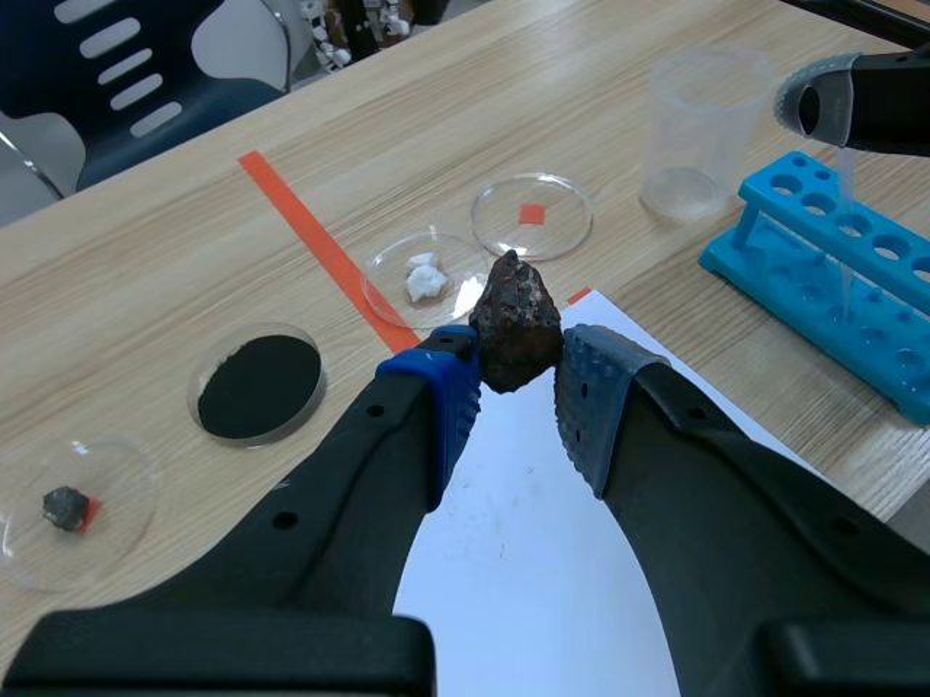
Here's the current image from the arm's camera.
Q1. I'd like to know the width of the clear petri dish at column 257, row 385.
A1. 87 mm

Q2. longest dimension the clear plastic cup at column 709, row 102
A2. 112 mm

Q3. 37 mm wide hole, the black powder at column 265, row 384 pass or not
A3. No

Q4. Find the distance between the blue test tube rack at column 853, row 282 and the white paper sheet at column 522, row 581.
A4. 275 mm

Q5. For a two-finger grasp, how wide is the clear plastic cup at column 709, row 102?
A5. 64 mm

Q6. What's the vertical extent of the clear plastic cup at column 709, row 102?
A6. 92 mm

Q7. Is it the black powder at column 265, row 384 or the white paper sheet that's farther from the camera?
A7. The black powder

